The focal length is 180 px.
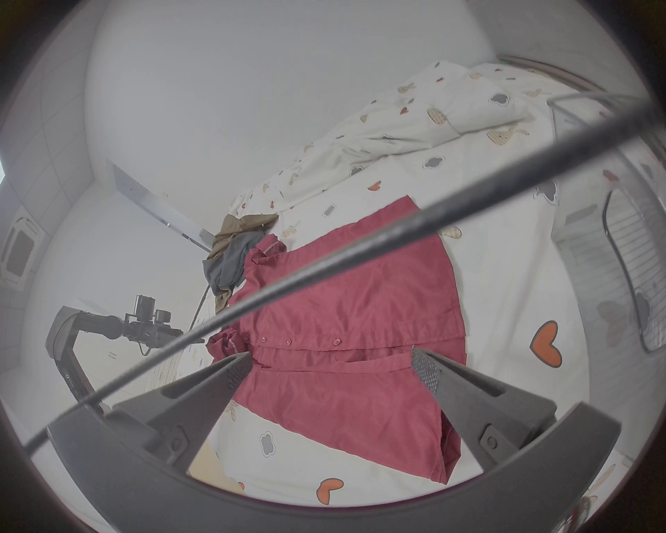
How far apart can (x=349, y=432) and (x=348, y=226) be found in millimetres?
331

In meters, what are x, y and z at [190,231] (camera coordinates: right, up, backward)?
(-3.130, 0.786, -3.288)

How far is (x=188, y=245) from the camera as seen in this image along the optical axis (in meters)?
2.987

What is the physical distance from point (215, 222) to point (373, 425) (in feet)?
7.557

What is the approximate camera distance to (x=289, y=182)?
704mm

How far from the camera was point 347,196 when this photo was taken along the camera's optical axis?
451mm

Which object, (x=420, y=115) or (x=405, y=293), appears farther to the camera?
(x=420, y=115)

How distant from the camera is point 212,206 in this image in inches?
62.74

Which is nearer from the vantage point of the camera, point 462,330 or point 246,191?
point 462,330

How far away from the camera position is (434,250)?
0.205m

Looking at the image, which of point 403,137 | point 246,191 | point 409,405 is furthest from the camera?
point 246,191

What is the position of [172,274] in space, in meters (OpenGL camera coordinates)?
(-2.905, -0.125, -2.583)

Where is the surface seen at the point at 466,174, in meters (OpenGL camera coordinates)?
(0.221, 0.153, -0.234)

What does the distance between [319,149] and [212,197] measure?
1.334 metres

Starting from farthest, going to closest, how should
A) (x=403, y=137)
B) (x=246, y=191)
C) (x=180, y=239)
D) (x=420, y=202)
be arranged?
1. (x=180, y=239)
2. (x=246, y=191)
3. (x=403, y=137)
4. (x=420, y=202)

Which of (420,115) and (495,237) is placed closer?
(495,237)

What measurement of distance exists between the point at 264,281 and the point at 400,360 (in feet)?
1.395

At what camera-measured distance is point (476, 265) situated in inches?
6.71

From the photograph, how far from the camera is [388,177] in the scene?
1.222 ft

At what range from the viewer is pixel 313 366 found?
0.245 m

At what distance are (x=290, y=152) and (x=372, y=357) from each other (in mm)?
1184

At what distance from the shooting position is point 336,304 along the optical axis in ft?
0.917

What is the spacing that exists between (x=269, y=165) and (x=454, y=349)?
1349mm
